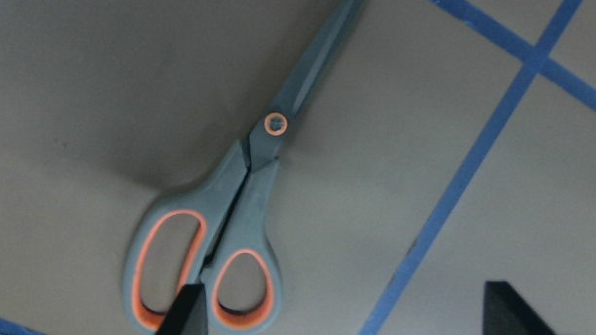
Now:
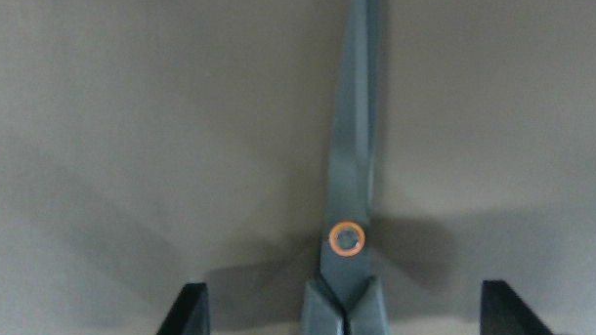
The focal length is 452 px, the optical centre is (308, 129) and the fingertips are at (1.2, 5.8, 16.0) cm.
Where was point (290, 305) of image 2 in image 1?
[221, 146]
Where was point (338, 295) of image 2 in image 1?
[253, 154]
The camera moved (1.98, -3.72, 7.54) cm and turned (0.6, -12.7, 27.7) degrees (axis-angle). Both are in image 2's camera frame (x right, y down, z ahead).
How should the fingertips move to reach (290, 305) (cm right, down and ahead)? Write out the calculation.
Match in image 1: (221, 146)
Lens distortion: small
Without the rotation = (221, 146) rotated by (-0.6, 12.7, -27.7) degrees = (337, 165)
Disparity in y = 165 - 305 = -140 px
Pixels from centre = 165 - 129 = 36 px
Depth = (focal length * move down - pixels from centre * move ahead) / disparity = (452 * (-3.72) - 36 * 7.54) / (-140) = (-1681.44 - 271.44) / (-140) = -1952.88 / (-140) = 13.9 cm
Right of the camera = (x - centre x) * depth / focal length = (290 - 308) * 13.9 / 452 = -0.6 cm
Down from the camera = (y - centre y) * depth / focal length = (305 - 129) * 13.9 / 452 = 5.4 cm
From the fingertips = (right, down, depth) - fingertips = (-0.6, 5.4, 13.9) - (1.2, 5.8, 16.0) = (-1.8, -0.4, -2.1) cm
Would closing now pinch that exact spot? yes
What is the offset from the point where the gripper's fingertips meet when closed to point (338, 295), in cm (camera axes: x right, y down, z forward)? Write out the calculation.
Match in image 1: (253, 154)
Lens distortion: small
Without the rotation = (253, 154) rotated by (-0.6, 12.7, -27.7) degrees = (369, 157)
Disparity in y = 157 - 295 = -138 px
Pixels from centre = 157 - 129 = 28 px
Depth = (focal length * move down - pixels from centre * move ahead) / disparity = (452 * (-3.72) - 28 * 7.54) / (-138) = (-1681.44 - 211.12) / (-138) = -1892.56 / (-138) = 13.7 cm
Right of the camera = (x - centre x) * depth / focal length = (338 - 308) * 13.7 / 452 = 0.9 cm
Down from the camera = (y - centre y) * depth / focal length = (295 - 129) * 13.7 / 452 = 5.0 cm
From the fingertips = (right, down, depth) - fingertips = (0.9, 5.0, 13.7) - (1.2, 5.8, 16.0) = (-0.3, -0.8, -2.3) cm
Would closing now pinch that exact spot? maybe
